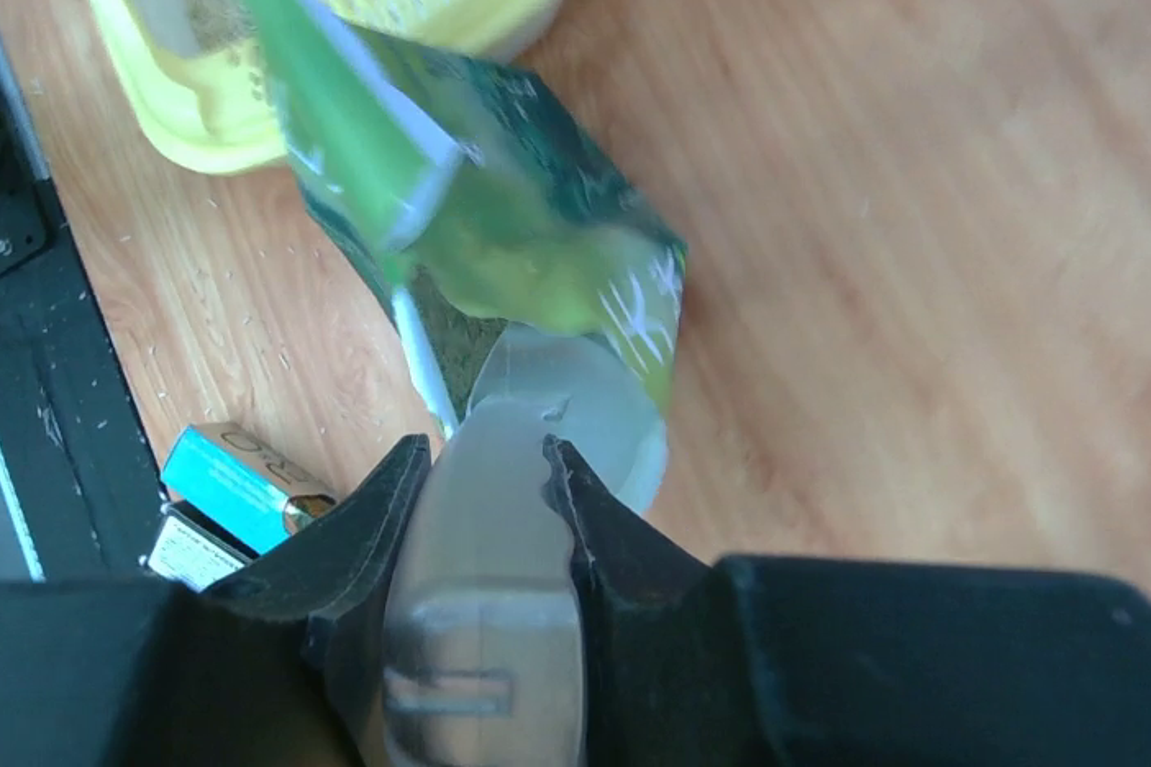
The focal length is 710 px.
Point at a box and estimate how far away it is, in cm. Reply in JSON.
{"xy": [250, 489], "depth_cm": 41.7}
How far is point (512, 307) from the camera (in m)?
0.182
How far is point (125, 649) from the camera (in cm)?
3.4
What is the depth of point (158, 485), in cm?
48.8
